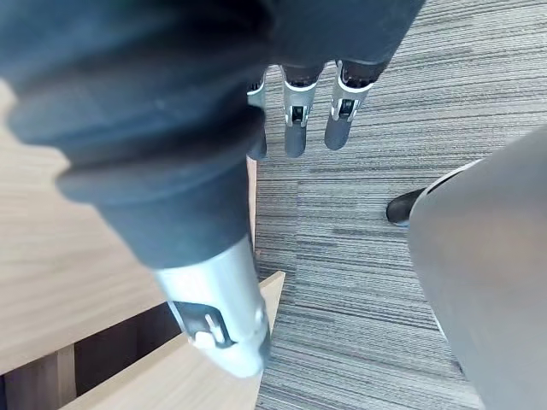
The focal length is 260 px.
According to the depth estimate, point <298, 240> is 64.3 centimetres from the camera.
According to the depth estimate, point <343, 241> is 60.1 centimetres from the camera.
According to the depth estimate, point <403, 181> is 54.9 centimetres from the camera.
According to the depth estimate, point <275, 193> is 66.3 centimetres from the camera.
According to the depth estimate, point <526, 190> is 12.0 centimetres from the camera.
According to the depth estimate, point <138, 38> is 3.4 centimetres from the camera.
